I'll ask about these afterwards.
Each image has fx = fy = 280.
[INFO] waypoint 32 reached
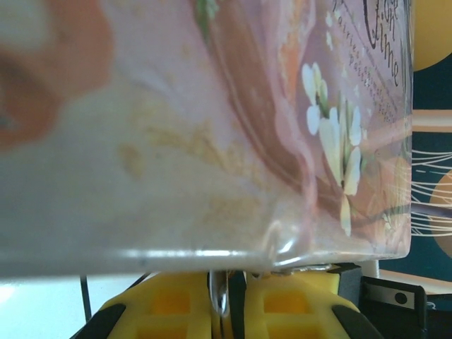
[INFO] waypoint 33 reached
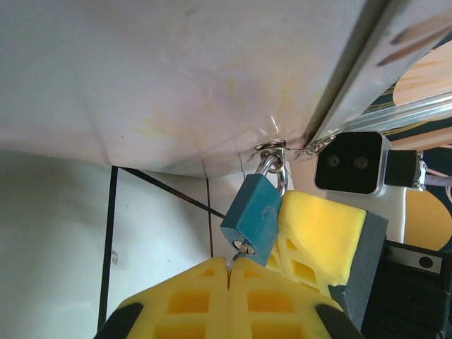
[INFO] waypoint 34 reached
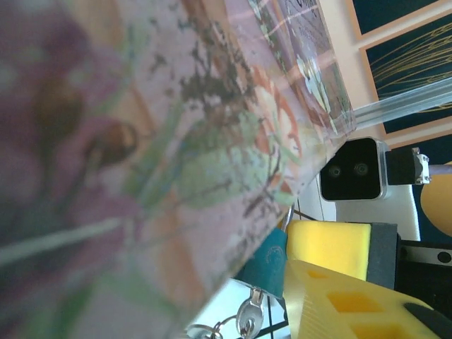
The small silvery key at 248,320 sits 0.178 m from the camera.
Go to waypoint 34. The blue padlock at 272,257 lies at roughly 0.106 m from the camera.
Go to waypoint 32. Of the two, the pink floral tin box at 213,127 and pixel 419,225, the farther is pixel 419,225.
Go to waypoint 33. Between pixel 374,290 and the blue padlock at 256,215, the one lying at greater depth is pixel 374,290.
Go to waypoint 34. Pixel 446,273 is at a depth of 0.143 m.
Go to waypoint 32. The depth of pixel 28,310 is 0.121 m.
